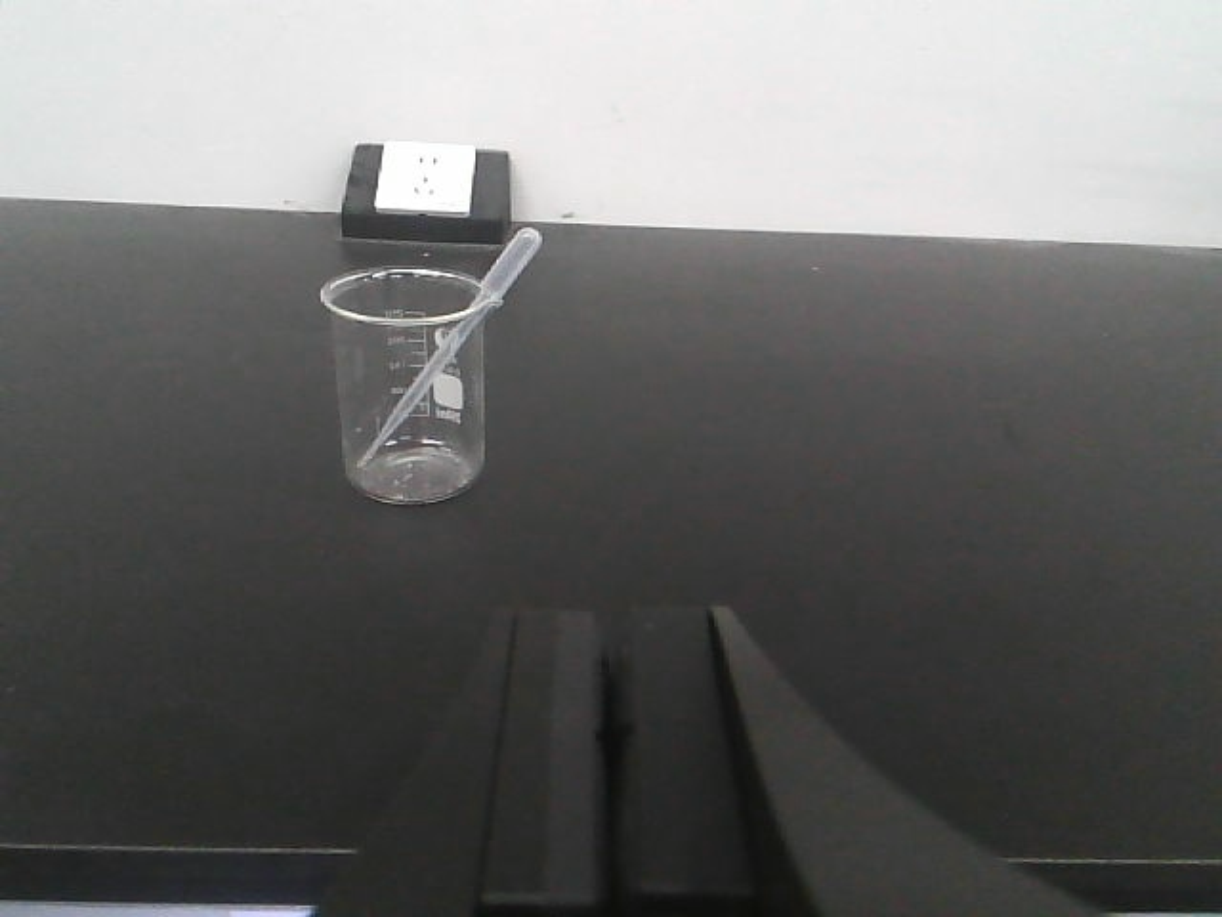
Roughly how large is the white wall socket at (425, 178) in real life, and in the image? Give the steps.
Real size ≈ 8.3 cm
Endpoints: (380, 175), (471, 181)
Size in pixels = sqrt((471 - 380)^2 + (181 - 175)^2) = 91 px
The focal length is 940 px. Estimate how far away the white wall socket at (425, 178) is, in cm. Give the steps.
Distance = focal length * real size / size in pixels = 940 * 8.3 / 91 = 85.7 cm
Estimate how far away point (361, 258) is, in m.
0.792
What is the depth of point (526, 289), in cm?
74.1
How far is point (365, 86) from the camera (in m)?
0.866
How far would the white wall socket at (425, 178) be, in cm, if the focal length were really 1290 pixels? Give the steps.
Distance = focal length * real size / size in pixels = 1290 * 8.3 / 91 = 117.7 cm
